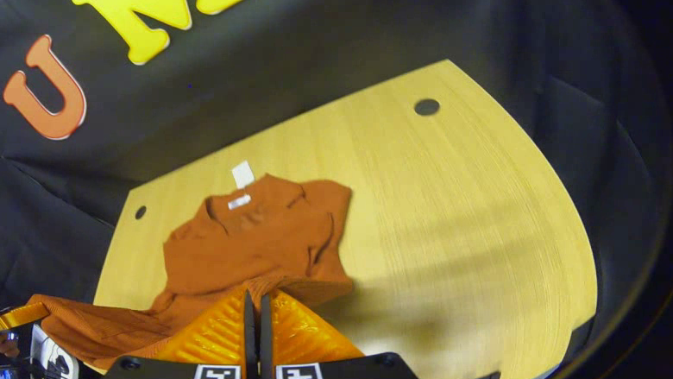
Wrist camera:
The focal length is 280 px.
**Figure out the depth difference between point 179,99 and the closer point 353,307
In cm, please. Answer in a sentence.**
Behind point 353,307, at a greater camera distance, sits point 179,99, by 16.7 cm.

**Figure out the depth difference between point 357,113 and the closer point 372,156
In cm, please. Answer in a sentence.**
Behind point 372,156, at a greater camera distance, sits point 357,113, by 9.5 cm.

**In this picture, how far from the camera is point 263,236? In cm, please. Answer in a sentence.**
Relative to the camera, point 263,236 sits at a depth of 48.9 cm.

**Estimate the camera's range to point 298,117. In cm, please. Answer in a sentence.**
The distance between the camera and point 298,117 comes out to 70.1 cm.

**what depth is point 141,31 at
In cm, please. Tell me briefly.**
Point 141,31 appears at a camera distance of 37.5 cm.

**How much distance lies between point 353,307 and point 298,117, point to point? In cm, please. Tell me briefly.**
The distance of point 353,307 from point 298,117 is about 53.7 cm.

